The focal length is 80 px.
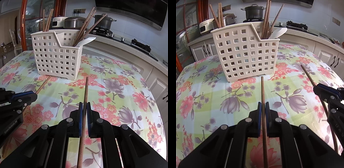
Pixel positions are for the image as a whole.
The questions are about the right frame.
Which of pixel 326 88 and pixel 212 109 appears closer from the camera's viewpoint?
pixel 326 88

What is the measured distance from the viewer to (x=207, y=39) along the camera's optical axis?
2.085ft

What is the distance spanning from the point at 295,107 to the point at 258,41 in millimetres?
170

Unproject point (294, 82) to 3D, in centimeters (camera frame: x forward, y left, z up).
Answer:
(21.8, -10.0, 0.6)

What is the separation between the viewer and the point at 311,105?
0.534ft

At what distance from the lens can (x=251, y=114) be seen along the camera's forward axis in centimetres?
9.1

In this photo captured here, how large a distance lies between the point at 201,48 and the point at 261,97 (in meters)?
1.02

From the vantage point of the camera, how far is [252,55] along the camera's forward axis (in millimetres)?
178

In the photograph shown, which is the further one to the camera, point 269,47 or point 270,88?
point 270,88

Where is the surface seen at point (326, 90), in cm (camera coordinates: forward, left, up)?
(9.9, -11.1, -1.0)

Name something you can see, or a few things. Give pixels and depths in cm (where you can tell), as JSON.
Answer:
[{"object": "pot", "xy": [254, 11]}, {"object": "white perforated basket", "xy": [245, 55], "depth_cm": 17.6}, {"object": "white spoon", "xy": [278, 32], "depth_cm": 16.5}, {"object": "brown wooden chopstick", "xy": [262, 89]}, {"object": "floral cloth", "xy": [199, 90], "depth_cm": 20.1}]

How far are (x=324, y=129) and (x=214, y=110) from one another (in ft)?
0.86

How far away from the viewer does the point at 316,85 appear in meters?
0.12

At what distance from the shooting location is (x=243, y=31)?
0.13 metres

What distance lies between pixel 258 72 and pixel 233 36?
121mm

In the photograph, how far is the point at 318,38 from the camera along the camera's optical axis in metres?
0.43

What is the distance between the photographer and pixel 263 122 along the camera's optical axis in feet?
0.37

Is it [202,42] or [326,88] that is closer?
[326,88]
